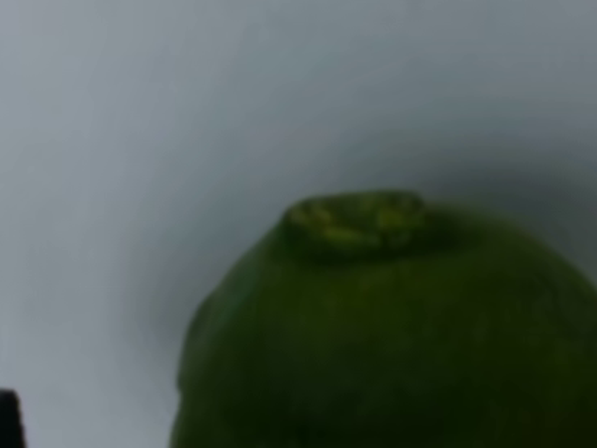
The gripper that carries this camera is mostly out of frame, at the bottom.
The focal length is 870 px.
Question: Euclidean distance, fingertips → the green mango-like fruit at pixel (x=405, y=375) (centimetres)? Just the number.
Answer: 2.9

